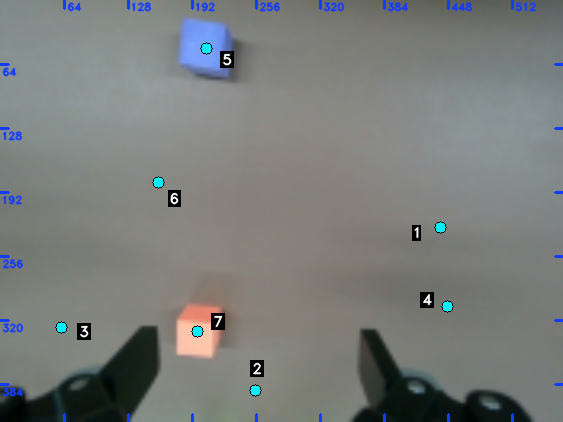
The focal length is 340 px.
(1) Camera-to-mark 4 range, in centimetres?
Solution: 60.0
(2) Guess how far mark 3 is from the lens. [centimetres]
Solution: 61.6
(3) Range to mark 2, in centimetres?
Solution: 63.7
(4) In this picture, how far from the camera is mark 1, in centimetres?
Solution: 57.3
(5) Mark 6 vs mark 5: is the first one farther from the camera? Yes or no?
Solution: Yes.
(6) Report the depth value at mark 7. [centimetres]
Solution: 55.4
